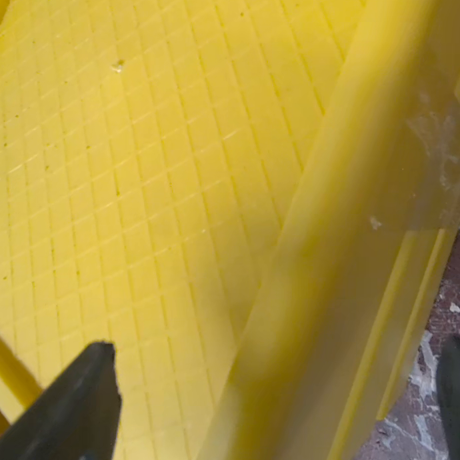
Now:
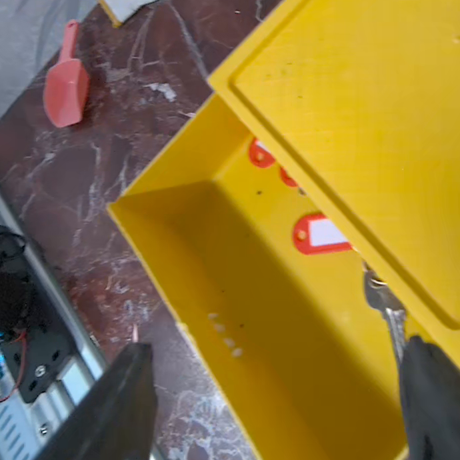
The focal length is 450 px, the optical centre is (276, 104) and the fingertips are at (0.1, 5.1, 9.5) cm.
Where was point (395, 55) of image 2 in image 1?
[60, 117]
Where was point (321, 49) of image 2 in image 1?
out of view
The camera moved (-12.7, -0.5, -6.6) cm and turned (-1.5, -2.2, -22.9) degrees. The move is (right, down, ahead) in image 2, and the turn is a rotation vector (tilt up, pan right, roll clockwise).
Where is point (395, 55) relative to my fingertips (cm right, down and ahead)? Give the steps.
Match in image 1: (60, 117)
Lens distortion: small
With the camera's turn undone = (60, 117) rotated by (1.5, 2.2, 22.9) degrees = (94, 25)
Parallax in x = 94 - 395 = -301 px
Pixels from centre = 94 - 276 = -182 px
Depth = (focal length * move right - pixels from centre * move ahead) / parallax = (450 * (-12.7) - (-182) * (-6.6)) / (-301) = (-5715 - 1201.2) / (-301) = -6916.2 / (-301) = 23.0 cm
Right of the camera = (x - centre x) * depth / focal length = (395 - 276) * 23.0 / 450 = 6.1 cm
Down from the camera = (y - centre y) * depth / focal length = (55 - 104) * 23.0 / 450 = -2.5 cm
Offset = (right, down, depth) - fingertips = (6.1, -2.5, 23.0) - (0.1, 5.1, 9.5) = (6.0, -7.6, 13.5) cm
Is that point where the fingertips would close? no
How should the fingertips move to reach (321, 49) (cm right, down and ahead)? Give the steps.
Match in image 1: out of view, so can't triangulate
Estimated depth ≈ 24.7 cm
Right of the camera ≈ 2.4 cm
Down from the camera ≈ -2.8 cm
Offset = (right, down, depth) - fingertips = (2.4, -2.8, 24.7) - (0.1, 5.1, 9.5) = (2.3, -7.9, 15.2) cm
Is that point where the fingertips would close? no
